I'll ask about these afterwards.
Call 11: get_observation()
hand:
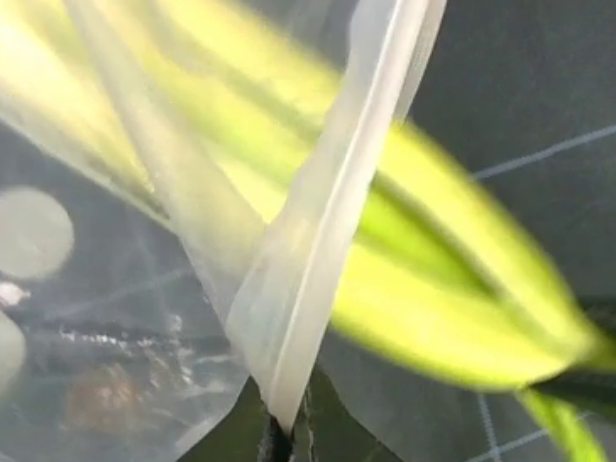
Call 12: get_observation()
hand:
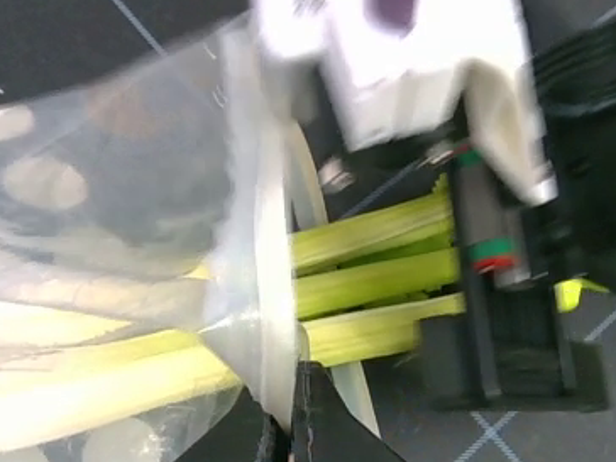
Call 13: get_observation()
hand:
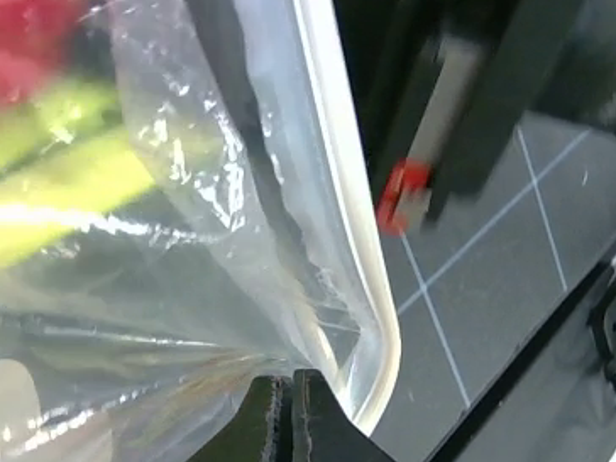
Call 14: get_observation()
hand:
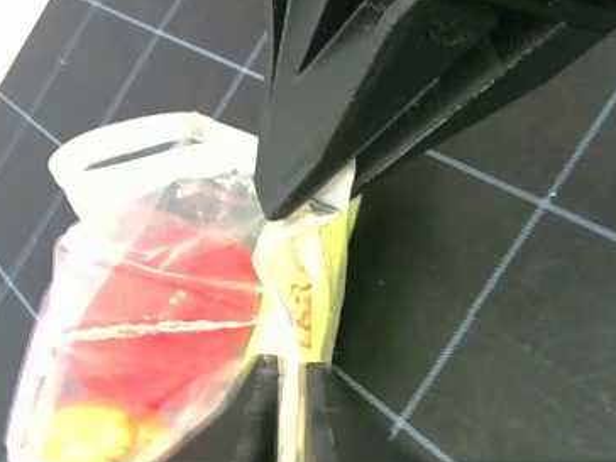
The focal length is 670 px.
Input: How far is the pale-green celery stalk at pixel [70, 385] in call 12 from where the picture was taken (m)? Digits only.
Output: 0.251
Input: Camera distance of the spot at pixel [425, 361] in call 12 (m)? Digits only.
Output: 0.151
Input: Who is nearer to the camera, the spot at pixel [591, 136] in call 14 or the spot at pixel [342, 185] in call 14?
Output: spot at pixel [342, 185] in call 14
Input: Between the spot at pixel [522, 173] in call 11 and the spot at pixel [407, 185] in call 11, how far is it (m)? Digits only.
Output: 0.119
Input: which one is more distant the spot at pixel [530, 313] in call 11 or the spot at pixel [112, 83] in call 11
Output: spot at pixel [112, 83] in call 11
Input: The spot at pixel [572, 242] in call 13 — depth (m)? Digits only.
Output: 0.385
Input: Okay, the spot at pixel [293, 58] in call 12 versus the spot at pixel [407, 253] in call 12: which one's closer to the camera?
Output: spot at pixel [293, 58] in call 12
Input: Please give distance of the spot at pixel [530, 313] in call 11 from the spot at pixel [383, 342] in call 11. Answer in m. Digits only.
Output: 0.035
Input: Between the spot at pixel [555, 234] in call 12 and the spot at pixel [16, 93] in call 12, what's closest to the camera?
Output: spot at pixel [555, 234] in call 12
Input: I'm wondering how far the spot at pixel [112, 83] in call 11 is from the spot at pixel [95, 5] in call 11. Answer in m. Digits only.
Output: 0.025
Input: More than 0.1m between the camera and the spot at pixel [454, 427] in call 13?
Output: yes
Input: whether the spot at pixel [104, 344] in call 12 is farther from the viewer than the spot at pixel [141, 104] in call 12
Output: no
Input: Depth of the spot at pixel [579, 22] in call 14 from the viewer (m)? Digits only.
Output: 0.133
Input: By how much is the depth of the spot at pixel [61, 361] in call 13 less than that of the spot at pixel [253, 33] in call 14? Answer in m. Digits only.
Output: 0.217
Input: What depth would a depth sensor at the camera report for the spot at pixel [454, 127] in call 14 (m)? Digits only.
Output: 0.156
